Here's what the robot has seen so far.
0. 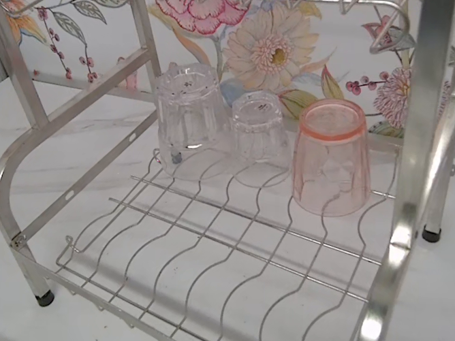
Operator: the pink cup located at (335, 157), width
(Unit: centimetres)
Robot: It measures about 6.3 centimeters.
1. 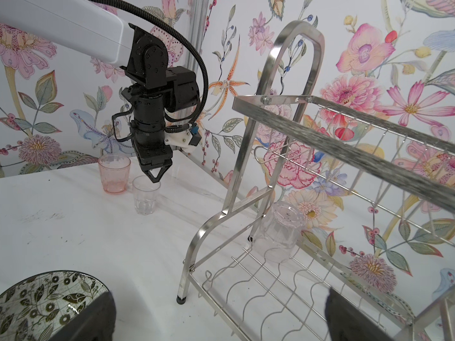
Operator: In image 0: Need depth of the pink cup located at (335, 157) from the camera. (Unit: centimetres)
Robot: Its depth is about 38.2 centimeters.
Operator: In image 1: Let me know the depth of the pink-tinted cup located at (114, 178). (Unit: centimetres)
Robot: The depth is 52.1 centimeters.
